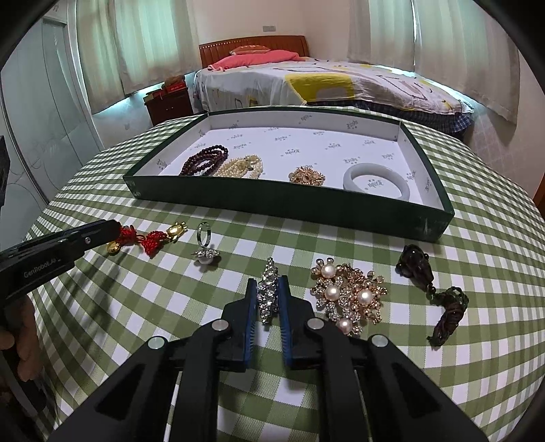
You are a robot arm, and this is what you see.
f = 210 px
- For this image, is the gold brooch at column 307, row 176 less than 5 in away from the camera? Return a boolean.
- false
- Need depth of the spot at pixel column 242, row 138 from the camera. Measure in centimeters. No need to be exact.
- 30 cm
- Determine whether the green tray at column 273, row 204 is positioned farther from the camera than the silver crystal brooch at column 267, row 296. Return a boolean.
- true
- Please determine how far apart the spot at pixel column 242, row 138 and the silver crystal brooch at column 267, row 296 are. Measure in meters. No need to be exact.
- 0.26 m
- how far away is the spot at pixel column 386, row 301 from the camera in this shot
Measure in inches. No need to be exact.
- 4 in
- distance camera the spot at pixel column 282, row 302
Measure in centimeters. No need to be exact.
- 9 cm
